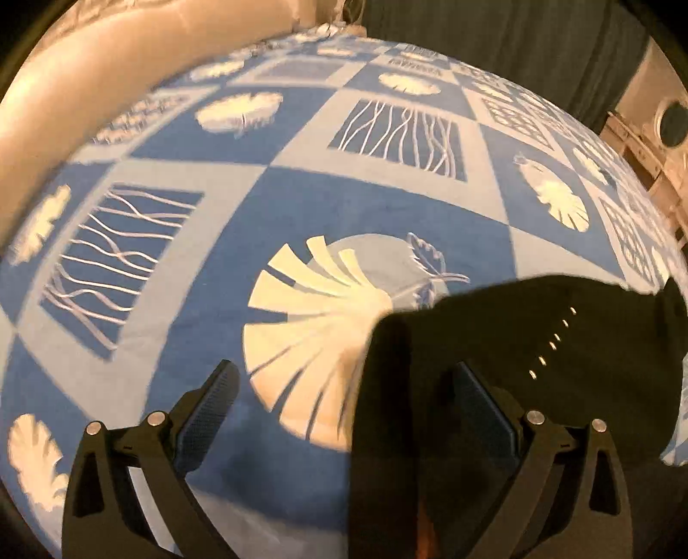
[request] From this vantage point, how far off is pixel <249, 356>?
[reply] 13.5 cm
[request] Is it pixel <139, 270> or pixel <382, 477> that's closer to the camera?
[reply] pixel <382, 477>
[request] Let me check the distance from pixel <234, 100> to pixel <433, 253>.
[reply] 37.1 cm
